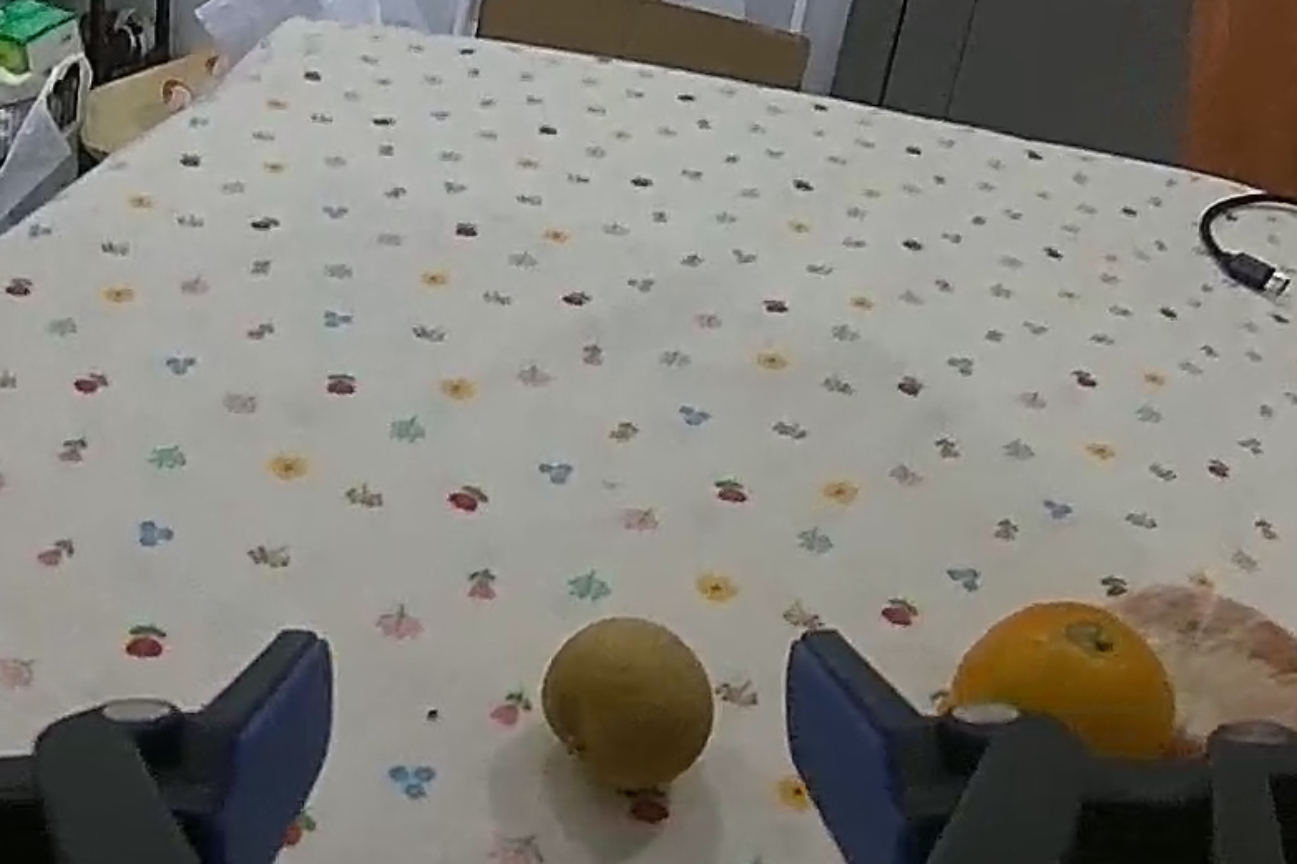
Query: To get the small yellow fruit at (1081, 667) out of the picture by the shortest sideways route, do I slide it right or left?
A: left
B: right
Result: B
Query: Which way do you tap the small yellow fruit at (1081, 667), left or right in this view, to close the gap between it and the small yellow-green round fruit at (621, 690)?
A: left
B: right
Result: A
